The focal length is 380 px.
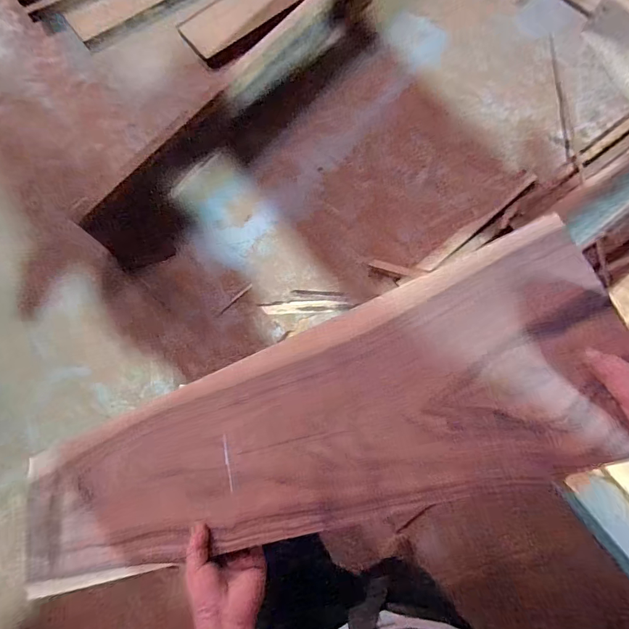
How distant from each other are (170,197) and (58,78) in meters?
0.815

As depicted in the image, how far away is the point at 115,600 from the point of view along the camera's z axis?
45.78 inches

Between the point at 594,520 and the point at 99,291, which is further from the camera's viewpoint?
the point at 99,291

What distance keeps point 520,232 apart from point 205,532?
490 millimetres

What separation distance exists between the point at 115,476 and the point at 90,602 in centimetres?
96.8

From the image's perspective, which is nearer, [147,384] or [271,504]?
[271,504]

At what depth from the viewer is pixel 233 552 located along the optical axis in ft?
1.469

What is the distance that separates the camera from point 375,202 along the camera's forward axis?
1527mm

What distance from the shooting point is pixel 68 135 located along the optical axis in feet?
5.279

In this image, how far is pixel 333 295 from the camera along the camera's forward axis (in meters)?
1.408

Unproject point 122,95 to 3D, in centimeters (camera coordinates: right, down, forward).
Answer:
(-80.0, -90.5, 162.5)

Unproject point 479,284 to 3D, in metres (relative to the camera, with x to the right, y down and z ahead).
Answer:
(0.167, -0.029, 0.393)

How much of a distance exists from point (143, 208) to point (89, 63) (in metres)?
0.831

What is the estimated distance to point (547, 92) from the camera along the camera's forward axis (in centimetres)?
166.7

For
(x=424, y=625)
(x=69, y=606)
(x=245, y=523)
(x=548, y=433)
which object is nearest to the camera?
(x=548, y=433)

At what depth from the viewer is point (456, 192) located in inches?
58.41

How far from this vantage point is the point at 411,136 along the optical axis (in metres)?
1.602

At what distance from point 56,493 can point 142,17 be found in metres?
1.968

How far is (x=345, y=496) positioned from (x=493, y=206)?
134.5 cm

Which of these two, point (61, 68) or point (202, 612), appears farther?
point (61, 68)

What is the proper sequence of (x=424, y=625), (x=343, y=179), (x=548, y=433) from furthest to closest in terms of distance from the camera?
(x=343, y=179), (x=424, y=625), (x=548, y=433)

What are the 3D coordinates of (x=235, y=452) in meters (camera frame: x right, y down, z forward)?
(-0.102, 0.179, 0.482)

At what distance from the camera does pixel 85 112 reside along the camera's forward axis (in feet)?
5.309
